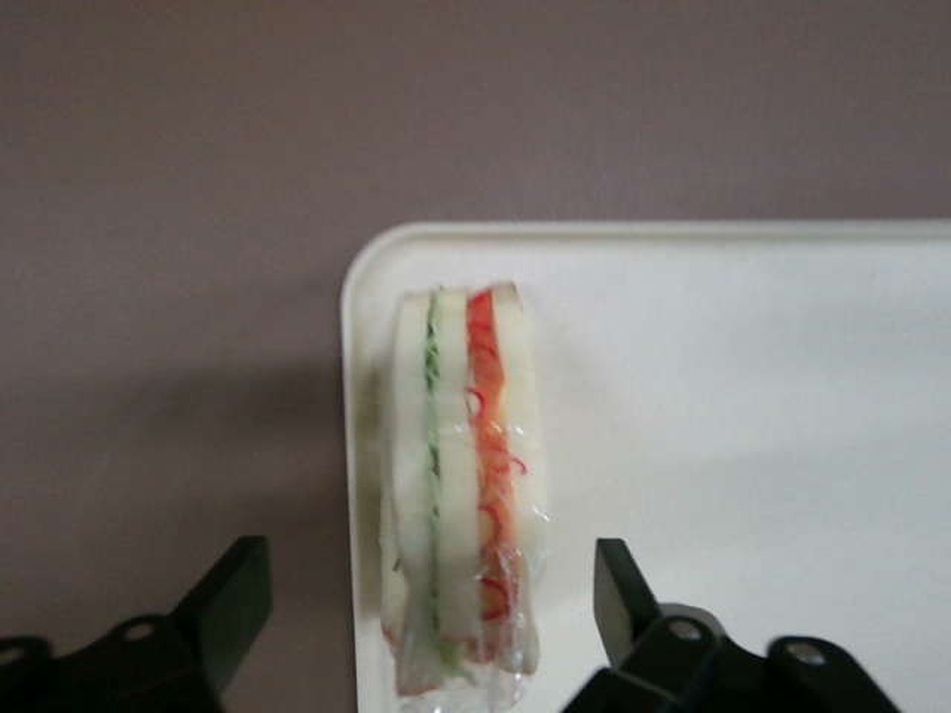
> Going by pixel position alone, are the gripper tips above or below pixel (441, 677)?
above
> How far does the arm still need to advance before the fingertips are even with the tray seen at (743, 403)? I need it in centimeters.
9.5 centimeters
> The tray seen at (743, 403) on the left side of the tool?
no
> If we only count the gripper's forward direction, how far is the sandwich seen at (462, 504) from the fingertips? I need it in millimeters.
14 millimeters
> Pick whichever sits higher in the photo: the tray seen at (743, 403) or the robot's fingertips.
the tray seen at (743, 403)
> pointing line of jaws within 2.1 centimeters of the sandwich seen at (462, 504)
yes
